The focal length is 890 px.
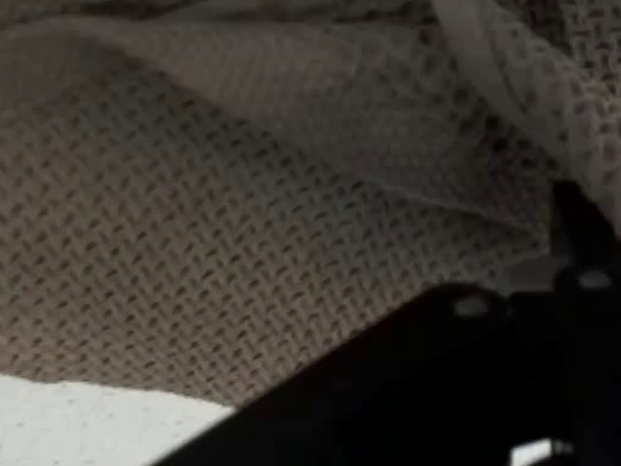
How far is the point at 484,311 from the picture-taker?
119 millimetres

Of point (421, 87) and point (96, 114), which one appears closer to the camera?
point (421, 87)

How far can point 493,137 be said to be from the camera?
172 mm

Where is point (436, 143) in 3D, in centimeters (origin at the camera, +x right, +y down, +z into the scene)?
(2.6, -1.8, 17.9)

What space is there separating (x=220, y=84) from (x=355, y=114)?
0.095ft

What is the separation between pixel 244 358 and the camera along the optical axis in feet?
0.741

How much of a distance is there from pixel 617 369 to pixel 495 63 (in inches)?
3.01

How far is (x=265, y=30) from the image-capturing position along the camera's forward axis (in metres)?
0.181

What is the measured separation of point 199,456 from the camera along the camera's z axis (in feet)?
0.321

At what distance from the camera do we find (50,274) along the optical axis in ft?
0.717

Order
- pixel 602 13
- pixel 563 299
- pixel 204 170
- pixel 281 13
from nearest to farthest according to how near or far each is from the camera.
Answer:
1. pixel 563 299
2. pixel 602 13
3. pixel 281 13
4. pixel 204 170

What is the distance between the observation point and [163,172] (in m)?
0.204

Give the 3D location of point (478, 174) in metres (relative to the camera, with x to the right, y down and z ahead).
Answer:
(0.035, -0.012, 0.180)

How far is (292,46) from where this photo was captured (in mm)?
179

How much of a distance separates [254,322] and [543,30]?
0.098m

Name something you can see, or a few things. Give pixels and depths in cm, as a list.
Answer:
- cloth [114, 229]: 21.1 cm

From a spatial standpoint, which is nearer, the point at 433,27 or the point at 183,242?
the point at 433,27
